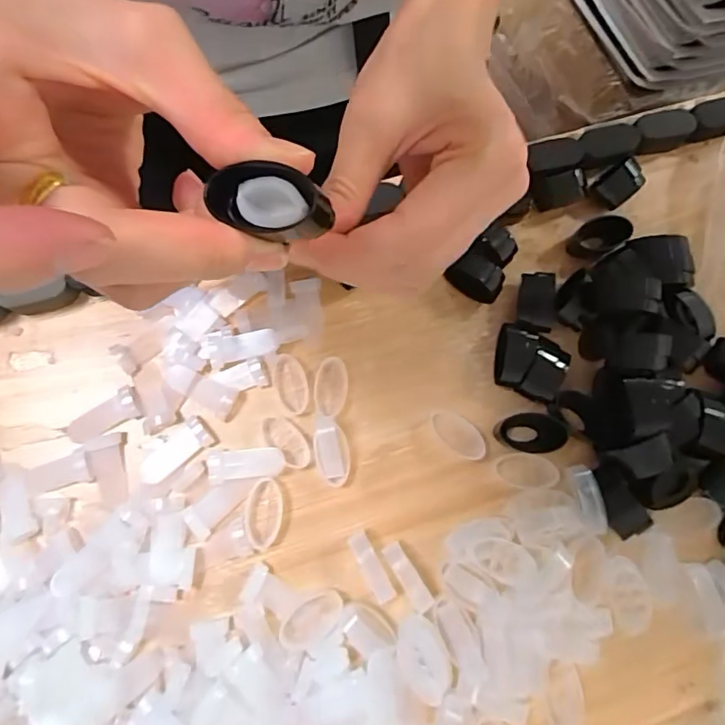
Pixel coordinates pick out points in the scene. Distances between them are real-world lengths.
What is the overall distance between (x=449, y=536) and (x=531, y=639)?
0.054m

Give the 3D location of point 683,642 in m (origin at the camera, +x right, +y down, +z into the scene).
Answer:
(0.156, 0.134, 0.288)

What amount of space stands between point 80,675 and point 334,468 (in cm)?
14.6

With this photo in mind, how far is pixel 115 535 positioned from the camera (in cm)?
26.0

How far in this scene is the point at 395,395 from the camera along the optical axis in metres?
0.290

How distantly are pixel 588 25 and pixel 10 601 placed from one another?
725mm

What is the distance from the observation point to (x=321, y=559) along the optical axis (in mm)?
276

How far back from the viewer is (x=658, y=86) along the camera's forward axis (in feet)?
1.825

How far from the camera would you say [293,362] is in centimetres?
28.5

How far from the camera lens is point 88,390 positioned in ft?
0.910

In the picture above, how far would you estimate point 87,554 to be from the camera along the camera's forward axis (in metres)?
0.256

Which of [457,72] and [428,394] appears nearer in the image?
[457,72]

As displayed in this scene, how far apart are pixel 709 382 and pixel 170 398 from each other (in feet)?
0.959

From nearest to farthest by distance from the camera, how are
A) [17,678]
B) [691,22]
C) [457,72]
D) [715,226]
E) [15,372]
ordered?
[457,72] → [17,678] → [15,372] → [715,226] → [691,22]

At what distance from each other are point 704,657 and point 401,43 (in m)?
0.321

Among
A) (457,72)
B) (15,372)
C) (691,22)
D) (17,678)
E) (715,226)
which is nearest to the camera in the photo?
(457,72)

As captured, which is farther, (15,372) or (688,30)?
(688,30)

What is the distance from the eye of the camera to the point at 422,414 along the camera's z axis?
0.948 ft

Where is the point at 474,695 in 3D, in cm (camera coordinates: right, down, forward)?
(4.9, 14.9, 26.3)

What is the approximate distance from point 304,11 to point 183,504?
0.864 feet

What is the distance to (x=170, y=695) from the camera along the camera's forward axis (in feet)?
0.830

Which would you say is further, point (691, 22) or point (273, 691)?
point (691, 22)

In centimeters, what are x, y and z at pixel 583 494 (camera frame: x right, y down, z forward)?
(10.9, 6.3, 27.8)
